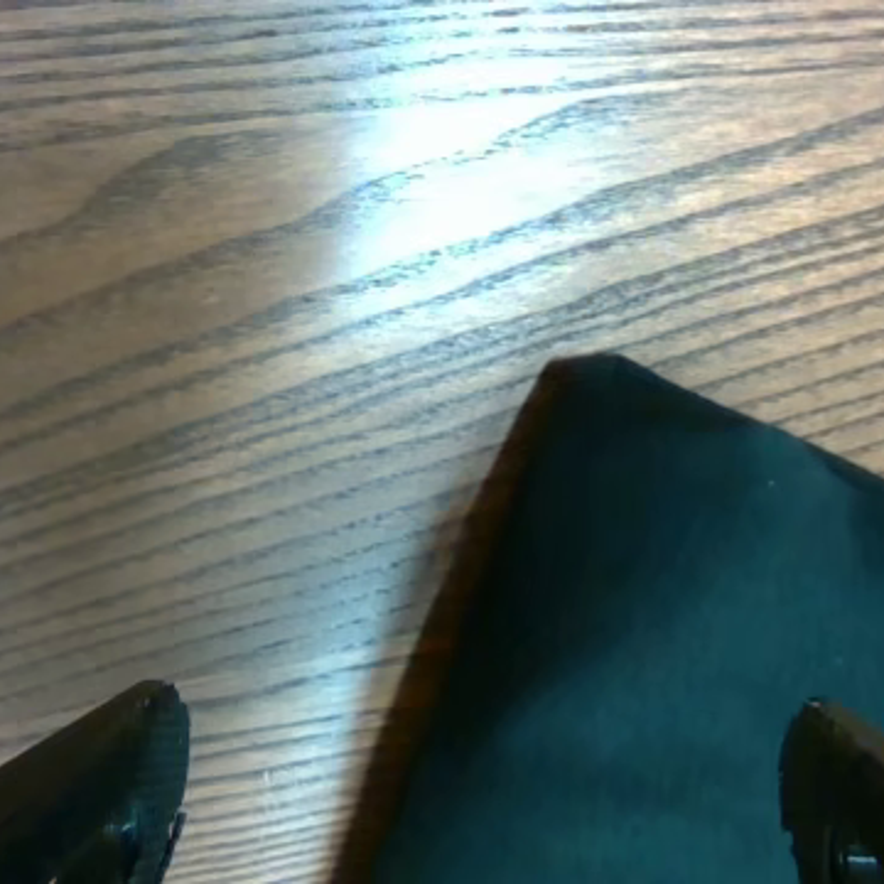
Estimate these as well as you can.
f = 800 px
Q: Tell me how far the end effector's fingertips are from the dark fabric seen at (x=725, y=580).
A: 11.5 cm
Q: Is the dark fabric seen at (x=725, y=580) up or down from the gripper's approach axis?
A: down
